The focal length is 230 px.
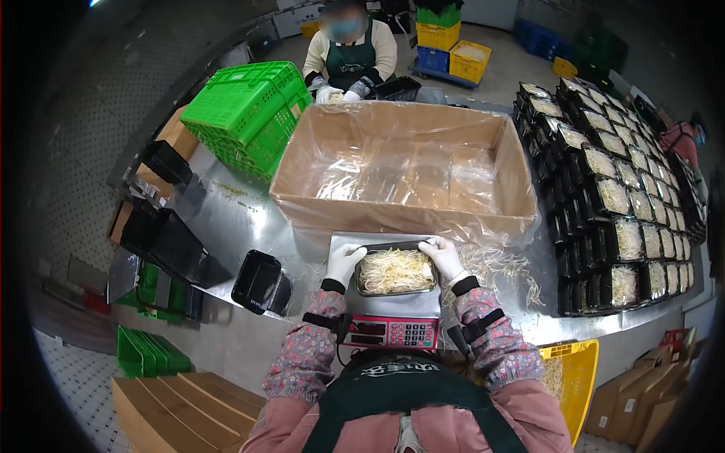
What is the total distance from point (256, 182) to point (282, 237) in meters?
0.305

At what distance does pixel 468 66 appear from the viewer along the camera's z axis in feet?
6.252

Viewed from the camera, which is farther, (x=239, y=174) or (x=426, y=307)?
(x=239, y=174)

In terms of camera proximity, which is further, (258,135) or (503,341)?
(258,135)

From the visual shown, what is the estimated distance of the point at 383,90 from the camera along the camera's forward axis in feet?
2.781

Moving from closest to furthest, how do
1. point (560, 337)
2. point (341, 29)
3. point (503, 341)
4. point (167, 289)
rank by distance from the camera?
point (503, 341) < point (560, 337) < point (341, 29) < point (167, 289)

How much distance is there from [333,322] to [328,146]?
70.5 centimetres

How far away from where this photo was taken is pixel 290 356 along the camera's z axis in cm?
34.9

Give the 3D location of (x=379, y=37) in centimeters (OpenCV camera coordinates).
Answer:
(3.6, -86.5, 81.9)

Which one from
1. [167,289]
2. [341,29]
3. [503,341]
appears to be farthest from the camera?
[167,289]

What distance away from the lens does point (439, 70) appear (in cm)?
215.8

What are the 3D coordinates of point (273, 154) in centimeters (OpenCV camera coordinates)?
(-35.4, -24.9, 75.8)

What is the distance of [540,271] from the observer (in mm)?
612

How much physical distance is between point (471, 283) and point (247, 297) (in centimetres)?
64.3

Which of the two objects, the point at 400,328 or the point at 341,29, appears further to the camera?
the point at 341,29

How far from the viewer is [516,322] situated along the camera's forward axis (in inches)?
22.01

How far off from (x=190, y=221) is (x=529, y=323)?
138.9 centimetres

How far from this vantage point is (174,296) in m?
1.090

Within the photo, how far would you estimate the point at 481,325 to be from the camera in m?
0.374

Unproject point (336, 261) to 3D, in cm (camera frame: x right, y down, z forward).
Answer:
(-7.9, 8.3, 51.2)

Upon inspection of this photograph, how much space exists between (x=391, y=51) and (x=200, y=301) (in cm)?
204.0

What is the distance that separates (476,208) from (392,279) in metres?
0.404

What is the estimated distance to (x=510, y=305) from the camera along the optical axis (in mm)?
582
